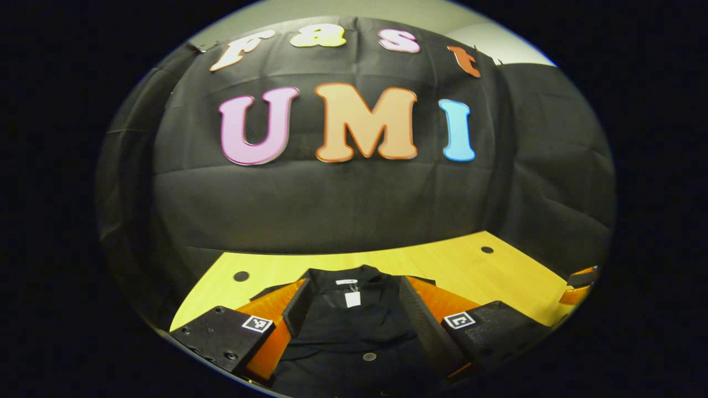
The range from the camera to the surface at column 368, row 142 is 20.2in.
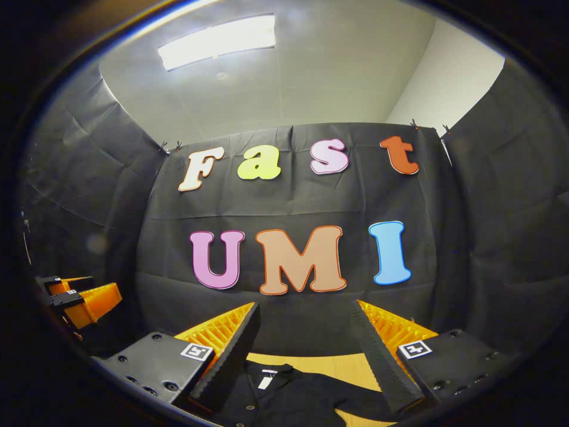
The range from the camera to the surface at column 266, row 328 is 26.5in.
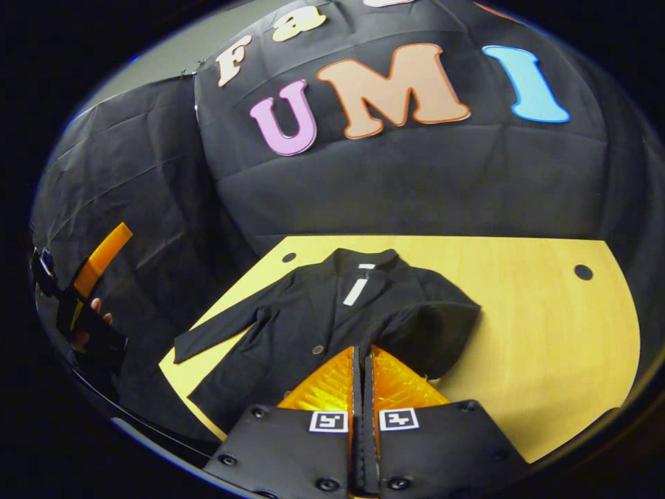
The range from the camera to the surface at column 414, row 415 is 2.2in.
